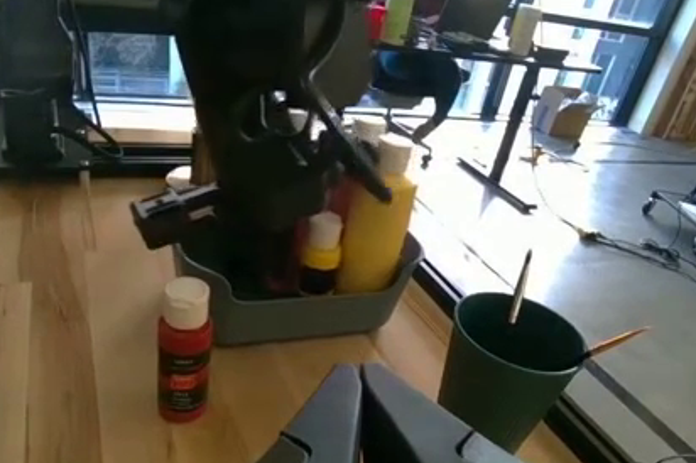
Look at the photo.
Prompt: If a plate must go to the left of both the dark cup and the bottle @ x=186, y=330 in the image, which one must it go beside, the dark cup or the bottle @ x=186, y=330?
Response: The bottle

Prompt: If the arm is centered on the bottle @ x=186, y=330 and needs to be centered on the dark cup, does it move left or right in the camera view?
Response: Right

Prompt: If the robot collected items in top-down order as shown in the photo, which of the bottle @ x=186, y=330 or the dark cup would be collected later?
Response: The dark cup

